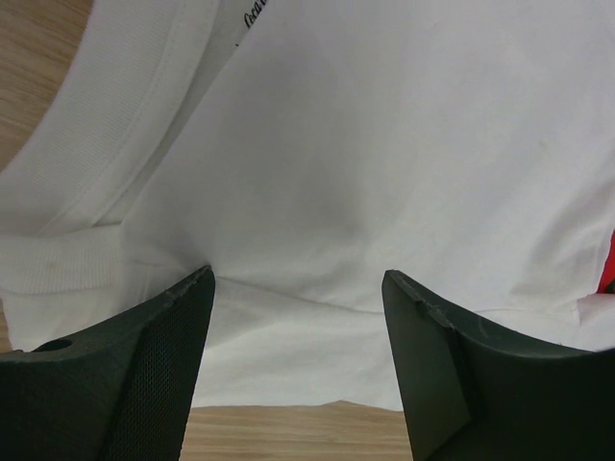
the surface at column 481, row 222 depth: 18.8 centimeters.
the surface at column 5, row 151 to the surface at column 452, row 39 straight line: 15.4 centimeters.
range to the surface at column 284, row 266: 16.4 centimeters.
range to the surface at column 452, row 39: 13.9 centimeters.
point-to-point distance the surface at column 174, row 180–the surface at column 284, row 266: 5.9 centimeters.
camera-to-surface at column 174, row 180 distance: 13.1 centimeters.
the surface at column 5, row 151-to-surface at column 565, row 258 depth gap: 11.0 centimeters.
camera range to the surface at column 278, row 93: 12.8 centimeters.
